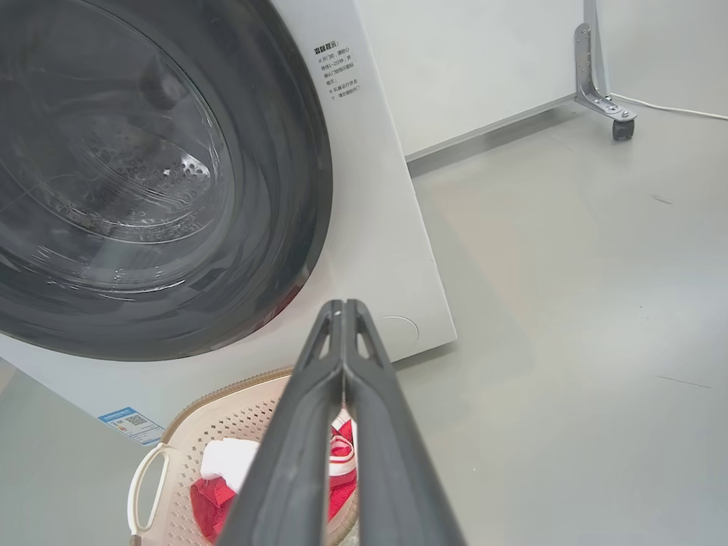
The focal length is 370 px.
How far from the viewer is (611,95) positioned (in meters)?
1.137

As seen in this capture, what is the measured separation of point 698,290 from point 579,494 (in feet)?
1.274

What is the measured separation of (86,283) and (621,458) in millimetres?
692

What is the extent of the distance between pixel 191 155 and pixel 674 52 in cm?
152.7

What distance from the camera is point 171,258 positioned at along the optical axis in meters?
0.454

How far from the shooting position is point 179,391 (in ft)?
1.893

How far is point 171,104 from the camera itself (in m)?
0.374

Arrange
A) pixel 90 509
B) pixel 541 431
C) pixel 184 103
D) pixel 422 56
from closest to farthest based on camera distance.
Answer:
pixel 184 103
pixel 541 431
pixel 90 509
pixel 422 56

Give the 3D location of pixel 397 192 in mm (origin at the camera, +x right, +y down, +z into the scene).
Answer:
(39, -95, 450)

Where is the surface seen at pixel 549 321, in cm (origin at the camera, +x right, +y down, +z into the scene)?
(31.3, 8.3, 62.9)

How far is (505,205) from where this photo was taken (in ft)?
3.049

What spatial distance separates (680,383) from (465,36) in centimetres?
86.7

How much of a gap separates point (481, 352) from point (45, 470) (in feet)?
3.287

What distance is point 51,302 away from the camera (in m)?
0.439

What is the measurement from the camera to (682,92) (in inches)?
40.28

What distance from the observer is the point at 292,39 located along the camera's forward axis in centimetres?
33.6

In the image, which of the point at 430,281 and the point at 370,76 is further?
the point at 430,281

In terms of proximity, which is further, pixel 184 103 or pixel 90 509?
pixel 90 509

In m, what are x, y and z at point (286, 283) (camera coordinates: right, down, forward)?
(-0.095, 0.013, 0.454)

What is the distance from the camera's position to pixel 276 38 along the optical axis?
12.70 inches

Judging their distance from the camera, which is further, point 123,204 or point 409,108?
point 409,108

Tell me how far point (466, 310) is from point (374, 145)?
1.338ft

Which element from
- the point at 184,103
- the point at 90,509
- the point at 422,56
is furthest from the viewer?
the point at 422,56
